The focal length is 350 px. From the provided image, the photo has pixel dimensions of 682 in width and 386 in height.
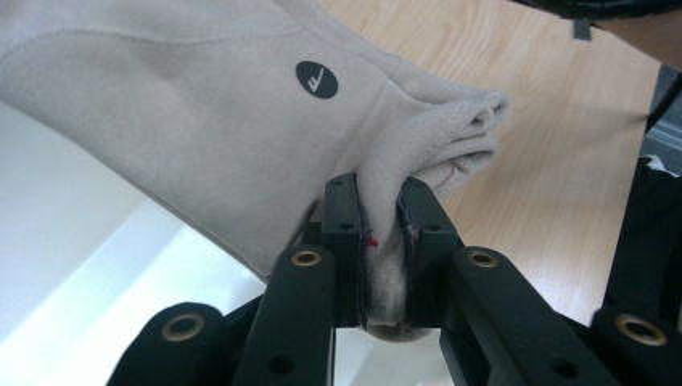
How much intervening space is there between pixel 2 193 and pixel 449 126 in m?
0.431

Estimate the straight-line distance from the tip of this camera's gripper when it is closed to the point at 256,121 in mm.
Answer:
55

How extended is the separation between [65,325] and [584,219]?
1.487 feet

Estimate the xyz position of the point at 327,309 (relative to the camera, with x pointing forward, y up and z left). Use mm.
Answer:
(57, -19, 2)

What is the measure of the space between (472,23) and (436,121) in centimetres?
42.5

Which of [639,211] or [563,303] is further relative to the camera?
[639,211]

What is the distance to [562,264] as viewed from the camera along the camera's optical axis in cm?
29.9

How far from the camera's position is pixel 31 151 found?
0.365 meters

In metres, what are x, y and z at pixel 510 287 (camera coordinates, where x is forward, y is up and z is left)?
(0.063, -0.017, -0.031)

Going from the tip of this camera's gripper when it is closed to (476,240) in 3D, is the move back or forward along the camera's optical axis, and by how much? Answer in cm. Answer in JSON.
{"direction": "forward", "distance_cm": 19.8}

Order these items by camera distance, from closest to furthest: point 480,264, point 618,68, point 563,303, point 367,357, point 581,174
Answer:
point 480,264, point 367,357, point 563,303, point 581,174, point 618,68

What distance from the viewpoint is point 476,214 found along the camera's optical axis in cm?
32.4

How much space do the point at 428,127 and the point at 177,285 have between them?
0.858ft

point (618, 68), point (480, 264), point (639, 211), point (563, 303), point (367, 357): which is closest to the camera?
point (480, 264)

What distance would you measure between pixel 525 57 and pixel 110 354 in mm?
524

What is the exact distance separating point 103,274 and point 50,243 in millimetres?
64

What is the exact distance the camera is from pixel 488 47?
438mm

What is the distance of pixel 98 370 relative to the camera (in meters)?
0.258

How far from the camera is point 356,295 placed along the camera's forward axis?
79 millimetres

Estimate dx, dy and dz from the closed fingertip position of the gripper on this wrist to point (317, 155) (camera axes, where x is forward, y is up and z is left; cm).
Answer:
(1.4, 2.1, 1.8)

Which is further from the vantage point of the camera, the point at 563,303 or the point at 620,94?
the point at 620,94

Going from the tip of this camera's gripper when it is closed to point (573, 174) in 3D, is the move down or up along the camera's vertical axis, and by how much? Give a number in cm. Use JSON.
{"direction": "up", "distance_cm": 2.6}

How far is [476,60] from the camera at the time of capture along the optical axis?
42.7 cm

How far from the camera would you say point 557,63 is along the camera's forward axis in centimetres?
42.2

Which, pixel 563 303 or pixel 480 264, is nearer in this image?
pixel 480 264

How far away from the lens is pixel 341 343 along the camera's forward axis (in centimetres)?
26.6

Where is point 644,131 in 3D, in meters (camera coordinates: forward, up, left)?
(0.370, 0.067, -0.324)
